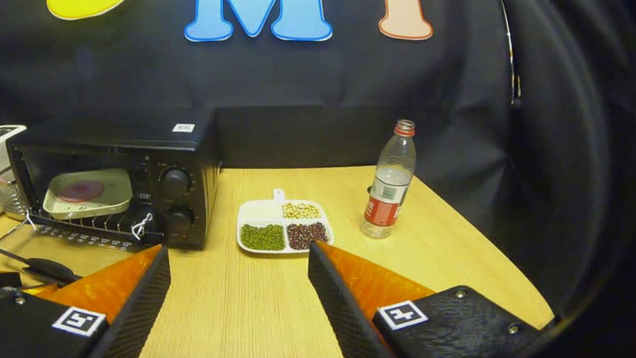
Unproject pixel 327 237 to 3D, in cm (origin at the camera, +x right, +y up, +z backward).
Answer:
(1.9, -10.8, -45.1)

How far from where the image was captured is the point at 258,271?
1.227 ft

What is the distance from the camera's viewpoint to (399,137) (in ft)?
1.350

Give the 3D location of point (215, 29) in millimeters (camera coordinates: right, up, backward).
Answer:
(-205, 366, -492)

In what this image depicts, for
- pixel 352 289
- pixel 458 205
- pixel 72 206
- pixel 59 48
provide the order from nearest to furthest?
pixel 352 289 → pixel 72 206 → pixel 59 48 → pixel 458 205

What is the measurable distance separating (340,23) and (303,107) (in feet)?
0.810

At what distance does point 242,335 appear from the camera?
267 millimetres

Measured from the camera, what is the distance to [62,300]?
6.4 centimetres

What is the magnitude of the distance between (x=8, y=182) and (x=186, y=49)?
506 mm

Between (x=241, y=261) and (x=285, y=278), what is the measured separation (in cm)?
7.1

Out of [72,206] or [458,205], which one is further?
[458,205]

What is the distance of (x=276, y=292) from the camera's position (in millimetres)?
342

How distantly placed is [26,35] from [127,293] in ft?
2.819

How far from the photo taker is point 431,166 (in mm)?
805

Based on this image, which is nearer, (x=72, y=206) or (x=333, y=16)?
(x=72, y=206)

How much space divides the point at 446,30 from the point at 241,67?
0.596 m

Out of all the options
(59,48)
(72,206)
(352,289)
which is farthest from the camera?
(59,48)

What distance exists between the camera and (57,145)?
10.26 inches

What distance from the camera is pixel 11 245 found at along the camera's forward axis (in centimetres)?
23.9

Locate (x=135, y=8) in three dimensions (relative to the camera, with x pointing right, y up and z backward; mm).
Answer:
(-389, 435, -416)

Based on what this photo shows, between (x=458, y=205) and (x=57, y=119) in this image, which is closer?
(x=57, y=119)

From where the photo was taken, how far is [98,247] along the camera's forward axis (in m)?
0.310

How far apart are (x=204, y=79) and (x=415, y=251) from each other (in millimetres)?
579
